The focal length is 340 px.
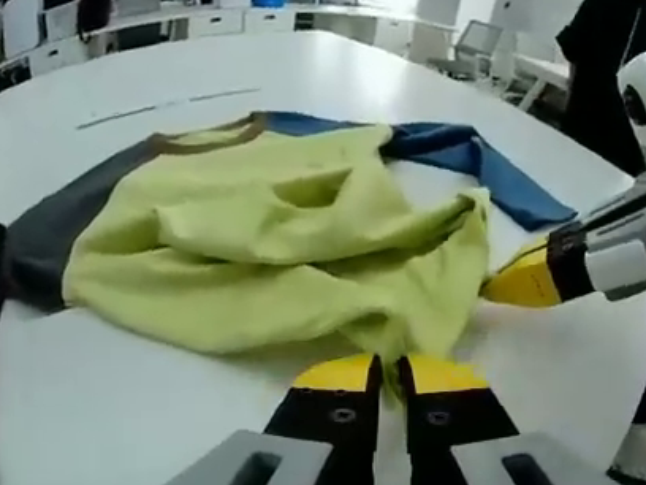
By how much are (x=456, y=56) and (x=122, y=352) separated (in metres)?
3.535

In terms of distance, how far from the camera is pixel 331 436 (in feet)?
0.233

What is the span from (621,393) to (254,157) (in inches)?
13.40

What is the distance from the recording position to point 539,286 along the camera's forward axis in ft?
0.463

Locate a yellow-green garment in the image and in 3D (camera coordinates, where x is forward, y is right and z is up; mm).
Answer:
(279, 238), at (195, -25, 2)

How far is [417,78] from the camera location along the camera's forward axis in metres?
0.603

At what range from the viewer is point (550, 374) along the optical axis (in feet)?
0.487

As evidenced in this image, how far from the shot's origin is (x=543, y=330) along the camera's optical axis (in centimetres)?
17.2

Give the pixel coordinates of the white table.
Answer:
[103, 420]

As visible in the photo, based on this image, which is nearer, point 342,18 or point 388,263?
point 388,263

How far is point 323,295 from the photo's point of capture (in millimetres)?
172

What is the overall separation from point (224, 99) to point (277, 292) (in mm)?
355

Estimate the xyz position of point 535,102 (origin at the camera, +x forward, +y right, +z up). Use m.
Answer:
(1.700, 1.343, 0.897)

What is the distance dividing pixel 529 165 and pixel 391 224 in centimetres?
27.0

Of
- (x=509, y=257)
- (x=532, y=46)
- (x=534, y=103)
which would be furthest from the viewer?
(x=532, y=46)

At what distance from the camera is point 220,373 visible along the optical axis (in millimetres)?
150

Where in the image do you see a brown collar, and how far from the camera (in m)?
(206, 135), 0.326 m

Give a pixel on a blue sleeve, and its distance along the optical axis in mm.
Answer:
(485, 168), 318 mm

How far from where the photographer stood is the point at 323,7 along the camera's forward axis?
259.2cm

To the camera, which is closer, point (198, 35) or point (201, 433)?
point (201, 433)

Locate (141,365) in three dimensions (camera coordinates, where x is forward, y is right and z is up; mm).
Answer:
(147, -96, -64)
